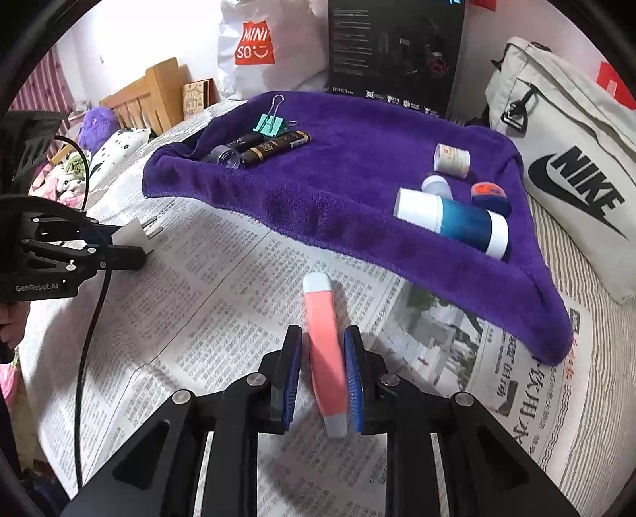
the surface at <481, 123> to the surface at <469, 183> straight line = 0.202 m.
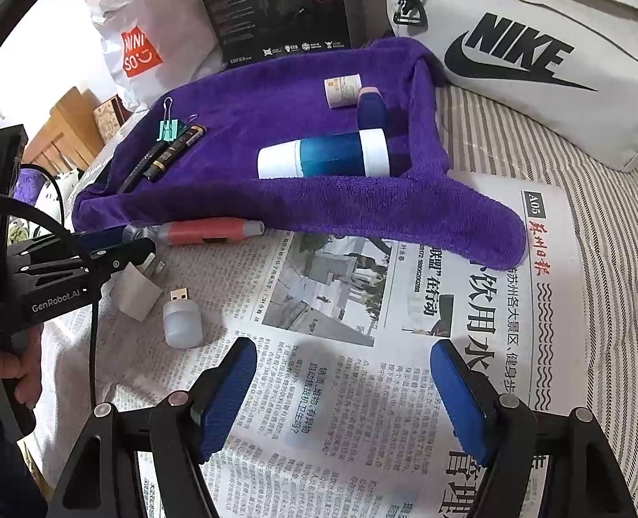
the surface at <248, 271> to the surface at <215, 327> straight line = 0.039 m.
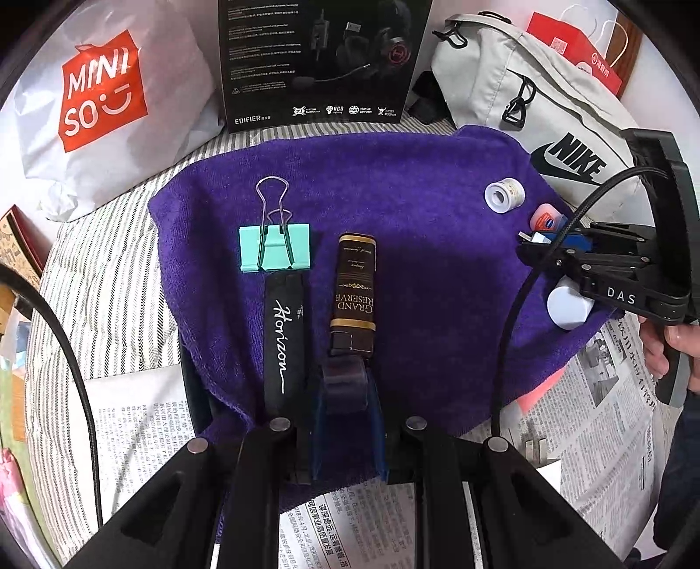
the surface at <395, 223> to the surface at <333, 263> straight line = 0.059 m.
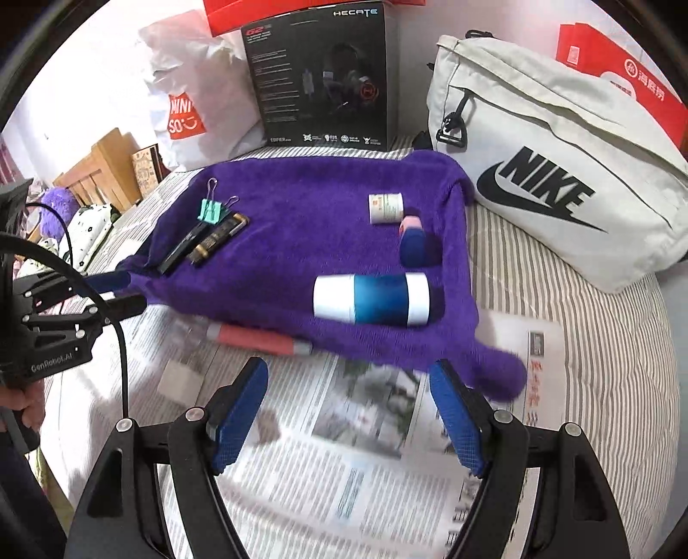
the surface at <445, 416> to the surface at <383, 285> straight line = 0.097 m.
